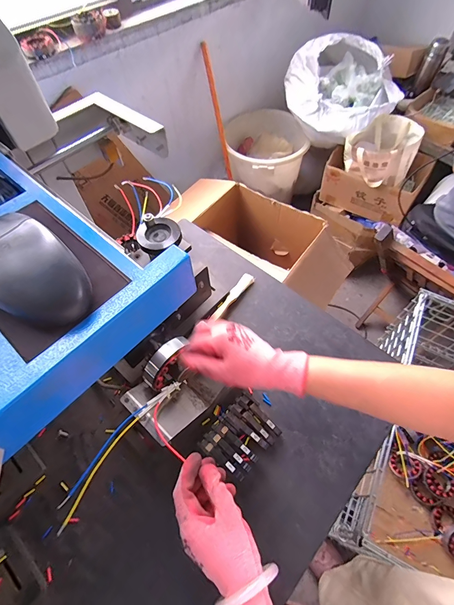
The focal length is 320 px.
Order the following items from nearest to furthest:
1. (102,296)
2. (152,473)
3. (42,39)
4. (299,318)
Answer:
(102,296) < (152,473) < (299,318) < (42,39)

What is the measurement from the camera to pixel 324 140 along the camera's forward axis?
1.330 metres

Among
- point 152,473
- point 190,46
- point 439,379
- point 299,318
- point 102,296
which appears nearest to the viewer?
point 102,296

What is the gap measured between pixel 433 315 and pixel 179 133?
3.725ft

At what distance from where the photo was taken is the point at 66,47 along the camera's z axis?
0.932m

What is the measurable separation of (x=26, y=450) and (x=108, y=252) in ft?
1.396

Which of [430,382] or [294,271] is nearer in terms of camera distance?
[430,382]

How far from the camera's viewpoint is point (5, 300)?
7.57 inches

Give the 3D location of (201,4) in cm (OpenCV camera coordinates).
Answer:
(-8.7, -104.2, 112.1)

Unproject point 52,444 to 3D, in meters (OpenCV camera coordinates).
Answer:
(-0.275, 0.224, 0.505)

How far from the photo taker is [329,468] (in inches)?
19.10

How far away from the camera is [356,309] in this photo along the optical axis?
1473mm

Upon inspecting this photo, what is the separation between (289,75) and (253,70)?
0.241 metres

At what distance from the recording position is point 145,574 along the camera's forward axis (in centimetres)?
42.7

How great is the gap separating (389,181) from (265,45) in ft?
2.715

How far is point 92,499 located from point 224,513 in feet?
0.787

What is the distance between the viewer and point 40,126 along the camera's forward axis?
38.9 cm

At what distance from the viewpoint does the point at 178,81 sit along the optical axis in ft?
3.983

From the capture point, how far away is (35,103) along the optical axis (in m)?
0.371

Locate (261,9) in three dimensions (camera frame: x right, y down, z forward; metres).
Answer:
(0.138, -1.164, 1.274)

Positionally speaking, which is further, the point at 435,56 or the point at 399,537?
the point at 435,56

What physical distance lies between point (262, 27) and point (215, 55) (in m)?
0.250

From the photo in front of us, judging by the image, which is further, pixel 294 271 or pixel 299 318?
pixel 294 271
